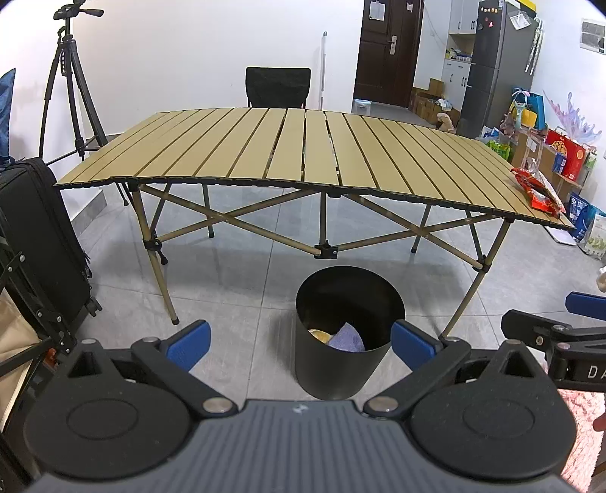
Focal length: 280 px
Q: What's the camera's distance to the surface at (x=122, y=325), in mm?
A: 735 mm
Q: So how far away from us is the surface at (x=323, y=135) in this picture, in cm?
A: 61.3 cm
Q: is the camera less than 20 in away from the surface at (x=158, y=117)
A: no
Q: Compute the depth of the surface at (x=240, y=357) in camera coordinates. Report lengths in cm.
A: 71.1 cm
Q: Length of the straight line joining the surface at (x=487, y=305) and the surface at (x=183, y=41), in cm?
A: 240.2 cm
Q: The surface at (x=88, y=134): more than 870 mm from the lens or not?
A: yes
